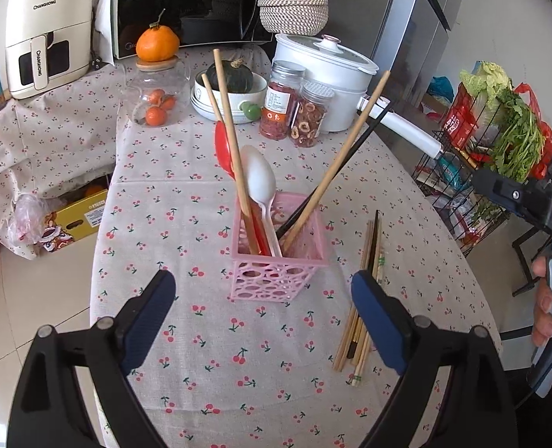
What's the range from the camera to pixel (x=322, y=117)? I need it in cm. Digits only.
=> 39.3
Estimate the distance that separates pixel (x=322, y=117) and pixel (x=193, y=180). I need it in cm. Digits only.
=> 25.1
Pixel (x=244, y=59) vs pixel (x=149, y=198): is the first one nearer the camera?
=> no
